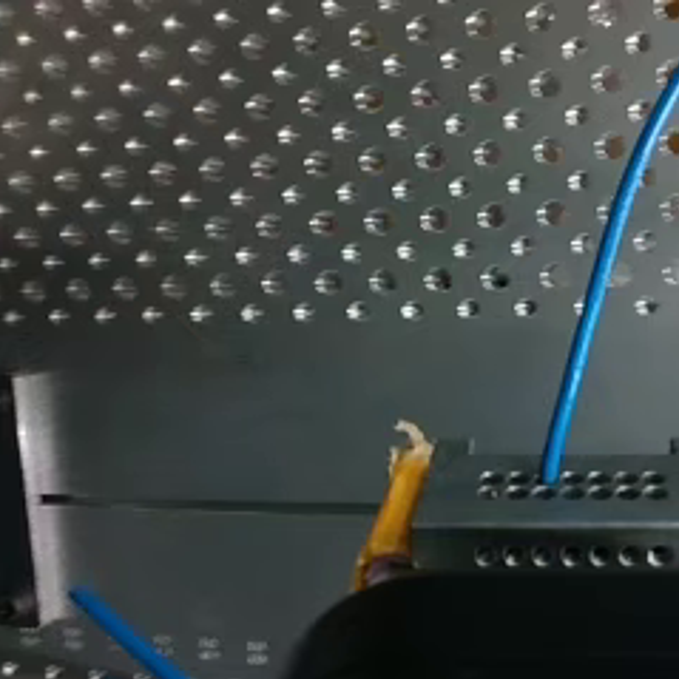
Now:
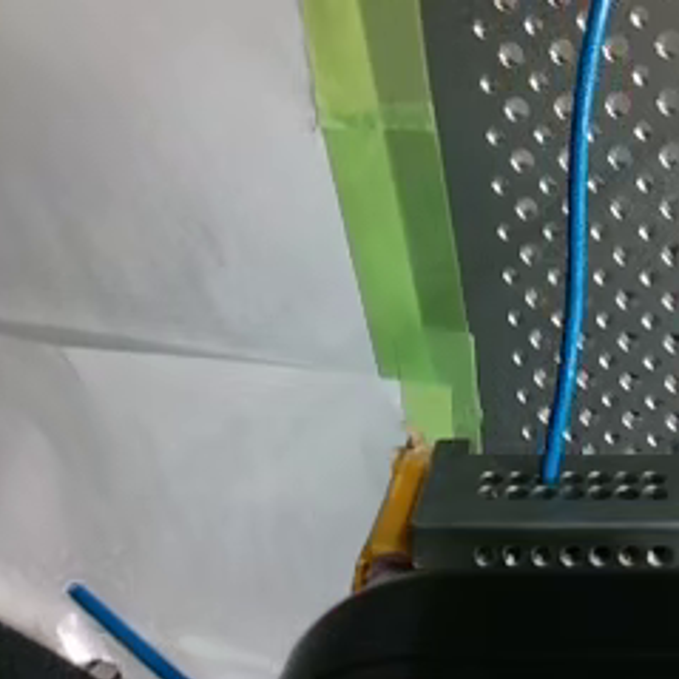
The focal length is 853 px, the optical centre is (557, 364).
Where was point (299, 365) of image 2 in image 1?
out of view
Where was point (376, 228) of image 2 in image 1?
out of view
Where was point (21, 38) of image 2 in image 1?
out of view
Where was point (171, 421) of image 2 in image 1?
out of view
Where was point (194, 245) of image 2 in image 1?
out of view
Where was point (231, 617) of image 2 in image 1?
out of view
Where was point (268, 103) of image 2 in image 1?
out of view
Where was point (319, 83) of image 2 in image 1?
out of view
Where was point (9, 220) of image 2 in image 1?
out of view
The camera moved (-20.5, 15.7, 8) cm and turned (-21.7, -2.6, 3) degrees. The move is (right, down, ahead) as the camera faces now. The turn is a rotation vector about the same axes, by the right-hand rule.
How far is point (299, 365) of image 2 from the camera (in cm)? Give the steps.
Same point in image 1: out of view, so can't triangulate
Estimated depth ~ 42.1 cm
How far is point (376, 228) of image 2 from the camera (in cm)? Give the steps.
Same point in image 1: out of view, so can't triangulate
Estimated depth ~ 37.2 cm
